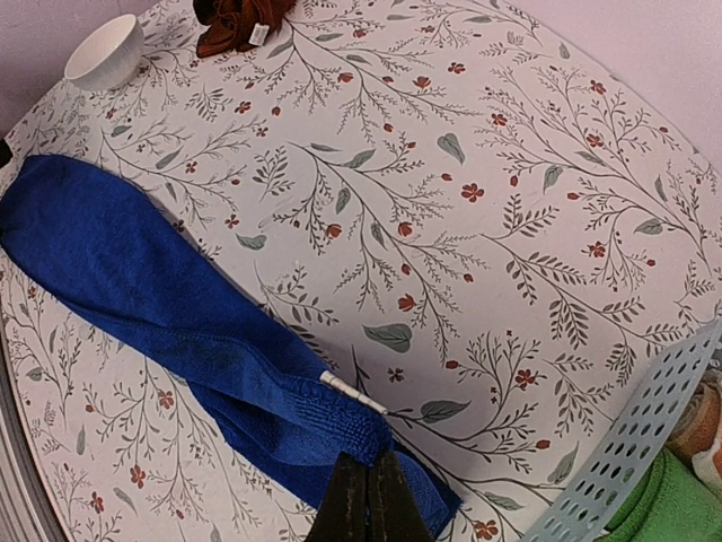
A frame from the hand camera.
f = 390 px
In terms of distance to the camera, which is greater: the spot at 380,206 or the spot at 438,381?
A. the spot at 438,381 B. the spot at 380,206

B. the spot at 380,206

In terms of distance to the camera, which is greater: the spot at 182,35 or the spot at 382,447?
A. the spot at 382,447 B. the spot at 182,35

B. the spot at 182,35

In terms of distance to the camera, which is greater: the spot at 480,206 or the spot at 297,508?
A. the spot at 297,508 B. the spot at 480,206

B. the spot at 480,206

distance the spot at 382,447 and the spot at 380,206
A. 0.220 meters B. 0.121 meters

A. 0.220 meters

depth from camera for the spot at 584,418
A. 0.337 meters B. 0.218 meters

B. 0.218 meters

